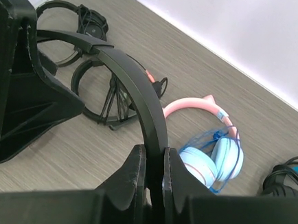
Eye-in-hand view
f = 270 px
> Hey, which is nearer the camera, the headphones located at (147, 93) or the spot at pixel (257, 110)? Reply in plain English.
Comparing the headphones located at (147, 93) and the spot at pixel (257, 110), the smaller distance from the camera belongs to the headphones located at (147, 93).
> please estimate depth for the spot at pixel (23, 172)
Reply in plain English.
In this image, the depth of the spot at pixel (23, 172) is roughly 0.523 m.
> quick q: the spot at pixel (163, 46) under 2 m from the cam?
Yes
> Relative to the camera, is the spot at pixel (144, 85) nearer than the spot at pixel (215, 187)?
Yes
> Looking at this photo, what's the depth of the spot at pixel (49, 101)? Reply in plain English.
The depth of the spot at pixel (49, 101) is 0.175 m.
